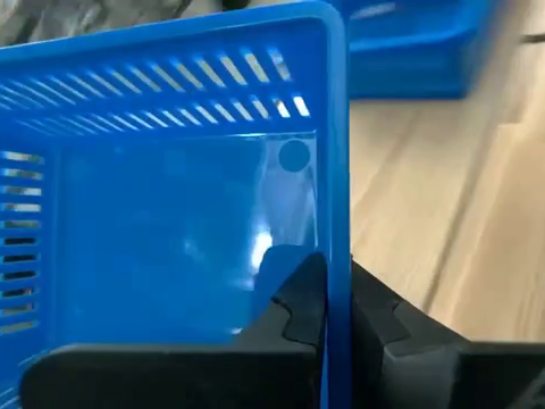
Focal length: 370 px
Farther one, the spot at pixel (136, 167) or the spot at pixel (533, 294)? The spot at pixel (533, 294).
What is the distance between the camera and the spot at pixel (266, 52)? 11.6 cm.
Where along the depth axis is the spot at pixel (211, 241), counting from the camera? 17.7 cm.
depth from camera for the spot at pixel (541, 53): 38.8 cm.
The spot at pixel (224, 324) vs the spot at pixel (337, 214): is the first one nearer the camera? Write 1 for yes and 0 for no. 0
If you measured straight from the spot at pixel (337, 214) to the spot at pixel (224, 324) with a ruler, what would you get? 11.1 cm.
